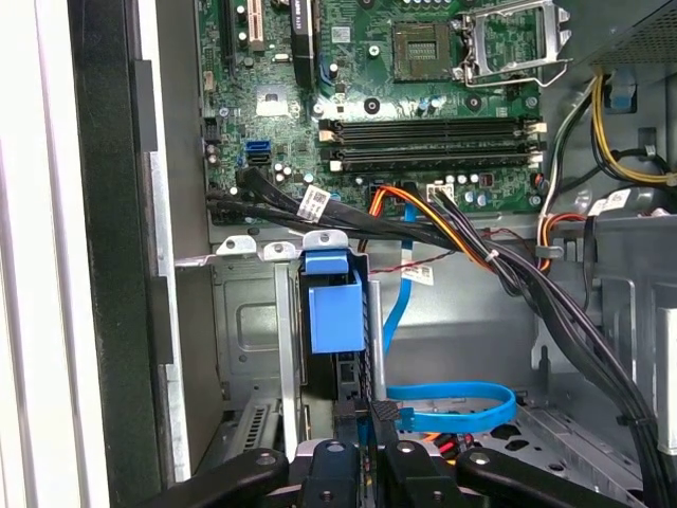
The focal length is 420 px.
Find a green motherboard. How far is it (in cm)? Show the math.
Location: (386, 55)
Edge pixels: (203, 106), (538, 106)
Span in the image = 538 - 203 = 335 px
Physical span ≈ 24.3 cm
Distance from the camera = focal length · physical span / span in the image = 420 · 24.3 / 335 = 30.5 cm
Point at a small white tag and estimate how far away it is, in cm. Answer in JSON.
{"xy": [315, 198], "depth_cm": 23.0}
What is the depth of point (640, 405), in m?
0.200
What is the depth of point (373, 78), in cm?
30.1
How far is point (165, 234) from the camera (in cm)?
15.0
